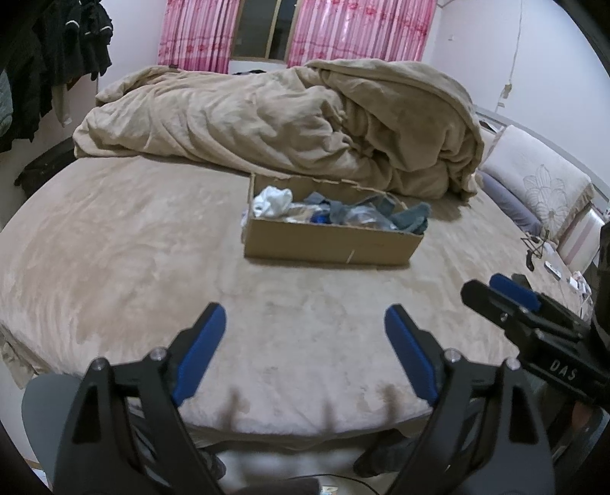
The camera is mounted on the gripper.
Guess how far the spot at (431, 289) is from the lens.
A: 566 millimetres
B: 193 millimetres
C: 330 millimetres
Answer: C
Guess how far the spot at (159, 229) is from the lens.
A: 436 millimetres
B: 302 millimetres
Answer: B
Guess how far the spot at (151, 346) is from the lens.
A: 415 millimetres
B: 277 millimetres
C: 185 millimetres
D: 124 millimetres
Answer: C
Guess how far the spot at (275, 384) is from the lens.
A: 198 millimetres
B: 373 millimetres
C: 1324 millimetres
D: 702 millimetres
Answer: A
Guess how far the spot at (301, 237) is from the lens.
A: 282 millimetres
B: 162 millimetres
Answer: A
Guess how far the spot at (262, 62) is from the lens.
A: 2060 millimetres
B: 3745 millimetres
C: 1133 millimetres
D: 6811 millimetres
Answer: A
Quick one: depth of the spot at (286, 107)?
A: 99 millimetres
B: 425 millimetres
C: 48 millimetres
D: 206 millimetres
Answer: B
